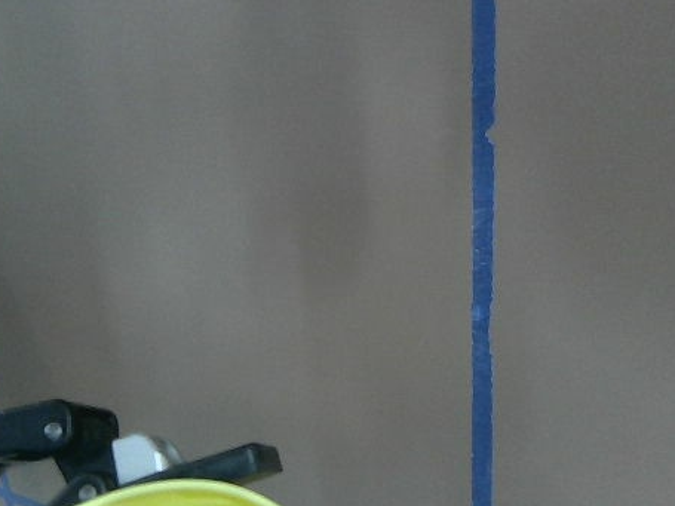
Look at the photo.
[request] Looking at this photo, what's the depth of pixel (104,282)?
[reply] 0.433 meters.
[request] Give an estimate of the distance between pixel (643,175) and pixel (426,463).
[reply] 0.178 meters.
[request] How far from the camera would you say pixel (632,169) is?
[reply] 0.273 meters.
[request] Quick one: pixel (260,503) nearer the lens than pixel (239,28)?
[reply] Yes.
